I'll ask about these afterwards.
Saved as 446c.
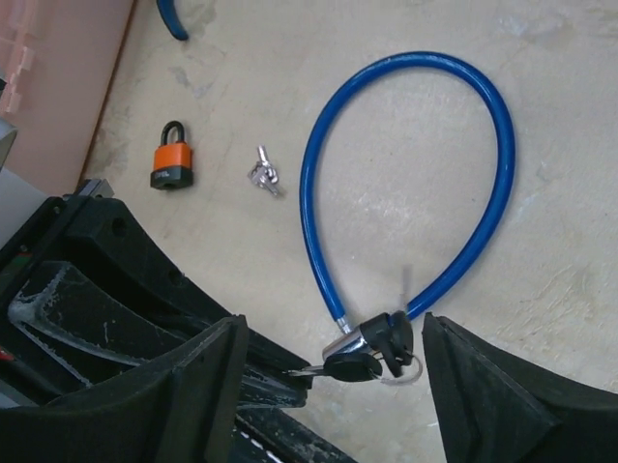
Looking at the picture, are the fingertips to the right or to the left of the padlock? right
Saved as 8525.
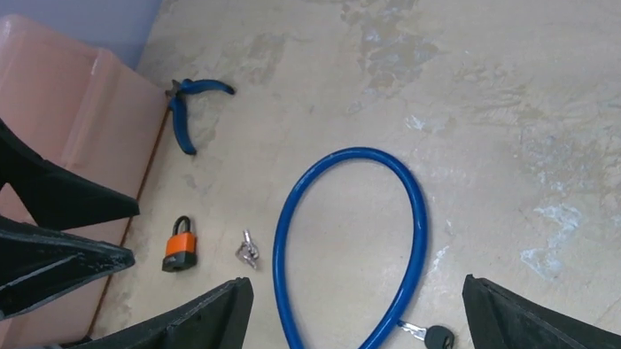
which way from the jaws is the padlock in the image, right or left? left
